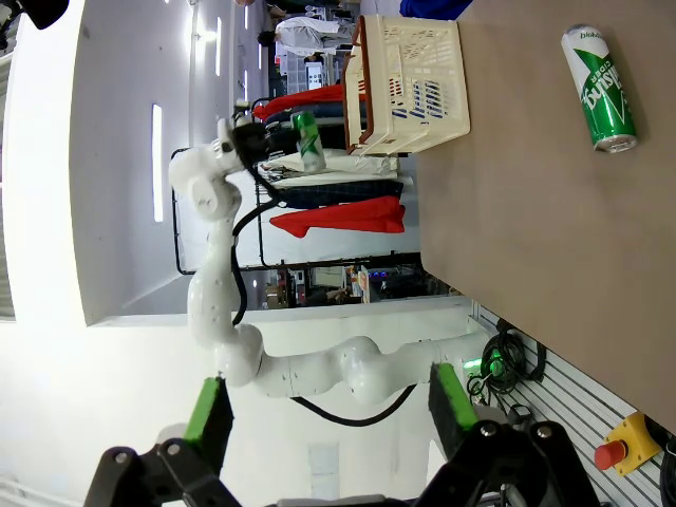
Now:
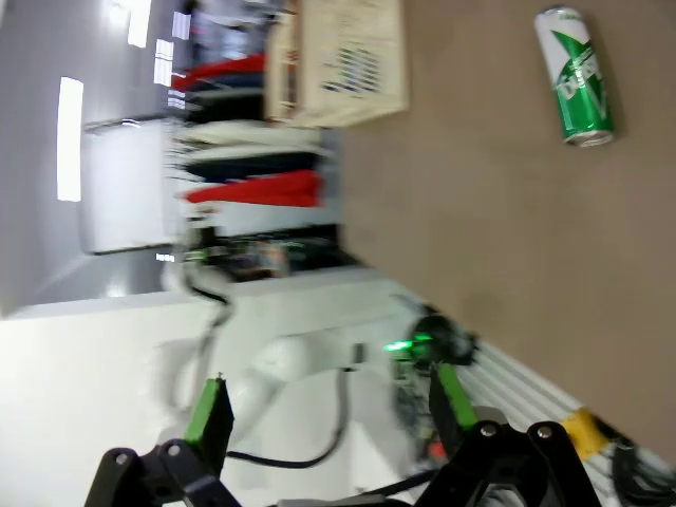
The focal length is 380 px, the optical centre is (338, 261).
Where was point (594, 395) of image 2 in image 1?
[634, 393]
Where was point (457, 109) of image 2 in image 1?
[512, 129]
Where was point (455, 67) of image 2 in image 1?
[508, 89]
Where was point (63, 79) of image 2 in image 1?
[154, 107]
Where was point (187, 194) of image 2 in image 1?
[278, 220]
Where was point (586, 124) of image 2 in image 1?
[609, 129]
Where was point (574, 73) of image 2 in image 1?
[595, 85]
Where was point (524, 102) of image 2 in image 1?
[565, 118]
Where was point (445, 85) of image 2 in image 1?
[500, 107]
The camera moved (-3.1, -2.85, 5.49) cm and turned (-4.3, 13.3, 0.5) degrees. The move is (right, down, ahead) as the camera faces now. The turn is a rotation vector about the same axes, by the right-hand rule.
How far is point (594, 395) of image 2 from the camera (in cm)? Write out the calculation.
In image 1: (634, 393)
Lens distortion: too large to triangulate
Depth ≈ 32.0 cm
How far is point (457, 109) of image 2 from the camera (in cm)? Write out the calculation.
In image 1: (512, 129)
Lens distortion: too large to triangulate
Depth ≈ 50.8 cm
